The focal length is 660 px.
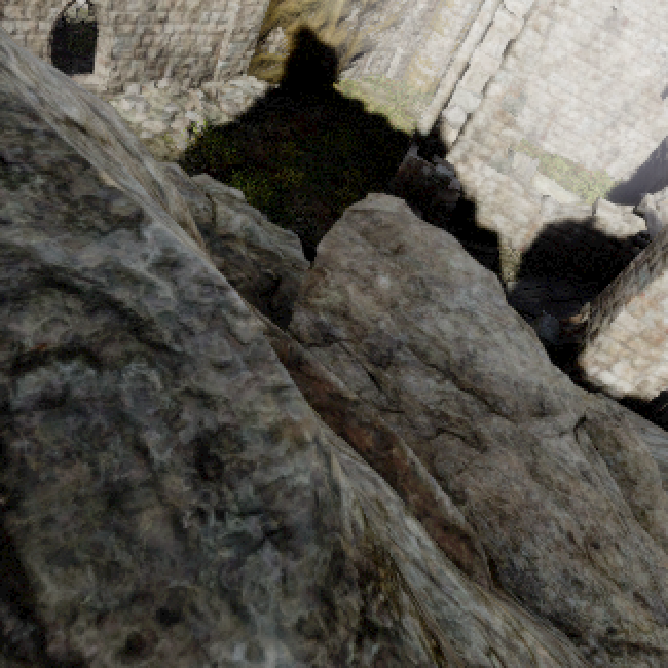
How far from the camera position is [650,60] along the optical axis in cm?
3034

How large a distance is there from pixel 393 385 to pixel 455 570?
2363 millimetres

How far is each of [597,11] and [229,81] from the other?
49.6 ft

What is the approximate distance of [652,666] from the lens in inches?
136

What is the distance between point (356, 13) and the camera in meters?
25.3

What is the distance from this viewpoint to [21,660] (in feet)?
3.26

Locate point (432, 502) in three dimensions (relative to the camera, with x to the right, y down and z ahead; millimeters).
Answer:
(477, 802, 3235)

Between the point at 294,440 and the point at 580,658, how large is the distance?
2.53 meters

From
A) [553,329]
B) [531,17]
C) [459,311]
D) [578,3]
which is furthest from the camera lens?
[578,3]

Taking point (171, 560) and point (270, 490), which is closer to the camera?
point (171, 560)

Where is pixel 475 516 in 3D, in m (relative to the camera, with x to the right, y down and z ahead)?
(0.78, 1.00, 3.70)

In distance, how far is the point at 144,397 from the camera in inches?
51.2

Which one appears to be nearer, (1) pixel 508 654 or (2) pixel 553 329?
(1) pixel 508 654

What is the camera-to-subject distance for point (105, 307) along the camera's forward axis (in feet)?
4.52

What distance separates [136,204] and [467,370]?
137 inches

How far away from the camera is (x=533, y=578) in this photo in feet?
11.8

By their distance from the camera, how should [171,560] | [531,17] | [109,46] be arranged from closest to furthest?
1. [171,560]
2. [531,17]
3. [109,46]

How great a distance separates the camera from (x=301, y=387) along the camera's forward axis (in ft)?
10.7

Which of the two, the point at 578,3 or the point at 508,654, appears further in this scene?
the point at 578,3

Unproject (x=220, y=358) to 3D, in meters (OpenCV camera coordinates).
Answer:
(-0.24, 0.05, 1.41)

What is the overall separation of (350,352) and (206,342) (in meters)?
3.02

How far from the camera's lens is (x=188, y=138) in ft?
69.9

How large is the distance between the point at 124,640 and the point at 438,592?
101 cm
